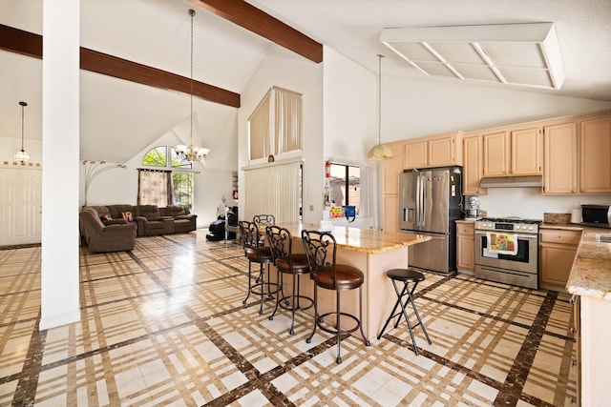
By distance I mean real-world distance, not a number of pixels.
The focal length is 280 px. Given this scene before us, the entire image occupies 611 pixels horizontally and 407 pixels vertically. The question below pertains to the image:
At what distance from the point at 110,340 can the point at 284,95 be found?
18.2ft

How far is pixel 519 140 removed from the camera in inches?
166

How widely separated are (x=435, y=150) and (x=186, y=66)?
611 cm

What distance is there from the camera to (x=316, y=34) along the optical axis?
4.66 meters

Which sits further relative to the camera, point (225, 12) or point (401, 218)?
point (401, 218)

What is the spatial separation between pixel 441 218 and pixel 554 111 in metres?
2.27

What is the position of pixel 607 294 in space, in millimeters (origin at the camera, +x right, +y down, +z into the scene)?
(1300, 390, 1188)

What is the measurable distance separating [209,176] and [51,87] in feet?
28.1

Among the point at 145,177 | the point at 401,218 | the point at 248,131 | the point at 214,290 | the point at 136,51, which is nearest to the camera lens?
the point at 214,290

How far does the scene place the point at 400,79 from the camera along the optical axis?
5883 millimetres

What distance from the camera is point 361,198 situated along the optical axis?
5.95 metres

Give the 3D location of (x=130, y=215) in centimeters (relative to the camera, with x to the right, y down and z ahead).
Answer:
(-562, 40, 885)

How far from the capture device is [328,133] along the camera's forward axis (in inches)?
209

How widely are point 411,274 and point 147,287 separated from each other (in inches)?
143

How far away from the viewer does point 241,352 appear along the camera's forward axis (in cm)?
235

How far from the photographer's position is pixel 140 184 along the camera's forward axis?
9.80 metres

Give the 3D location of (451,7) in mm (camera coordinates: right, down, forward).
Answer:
(1340, -1810, 2541)

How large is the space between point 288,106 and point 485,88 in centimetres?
379

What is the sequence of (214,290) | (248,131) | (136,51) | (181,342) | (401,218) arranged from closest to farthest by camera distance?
(181,342), (214,290), (401,218), (136,51), (248,131)

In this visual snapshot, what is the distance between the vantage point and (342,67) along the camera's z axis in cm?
558

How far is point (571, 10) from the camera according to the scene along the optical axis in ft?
6.86

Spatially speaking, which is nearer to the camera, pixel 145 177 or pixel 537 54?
pixel 537 54
